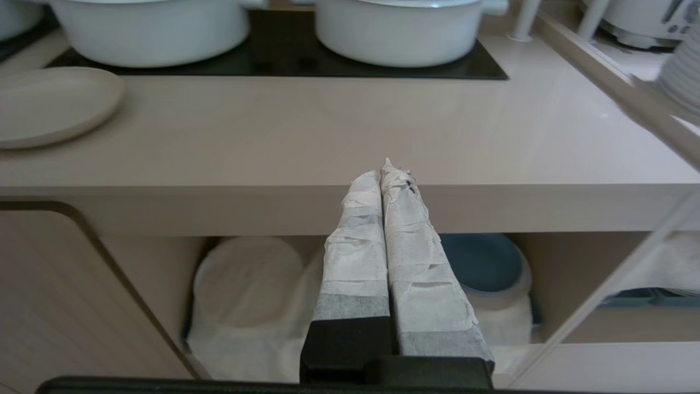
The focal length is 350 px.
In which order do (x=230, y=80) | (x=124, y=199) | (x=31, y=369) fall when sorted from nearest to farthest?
1. (x=124, y=199)
2. (x=230, y=80)
3. (x=31, y=369)

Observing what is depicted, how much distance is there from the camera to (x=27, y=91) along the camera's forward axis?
0.515 metres

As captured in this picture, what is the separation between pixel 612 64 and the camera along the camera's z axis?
23.94 inches

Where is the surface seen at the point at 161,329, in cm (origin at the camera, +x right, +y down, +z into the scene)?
(-35.1, 23.9, 63.8)

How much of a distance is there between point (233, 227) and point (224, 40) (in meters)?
0.371

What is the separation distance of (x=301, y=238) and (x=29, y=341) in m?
0.545

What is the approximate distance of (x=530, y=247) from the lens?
828mm

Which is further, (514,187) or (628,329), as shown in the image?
(628,329)

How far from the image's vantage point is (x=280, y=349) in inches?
28.81

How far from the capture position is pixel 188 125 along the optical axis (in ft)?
1.569

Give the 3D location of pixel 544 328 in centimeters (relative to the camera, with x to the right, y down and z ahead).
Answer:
(43.4, 29.7, 79.6)

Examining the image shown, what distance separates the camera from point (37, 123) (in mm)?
463

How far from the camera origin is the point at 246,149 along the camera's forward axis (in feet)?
1.465

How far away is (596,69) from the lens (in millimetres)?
618

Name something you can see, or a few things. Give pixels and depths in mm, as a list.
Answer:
- blue plate [481,263]: 818 mm

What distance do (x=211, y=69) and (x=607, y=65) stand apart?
682 millimetres

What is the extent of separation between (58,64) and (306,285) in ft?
1.993

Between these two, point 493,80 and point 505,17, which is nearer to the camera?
point 493,80
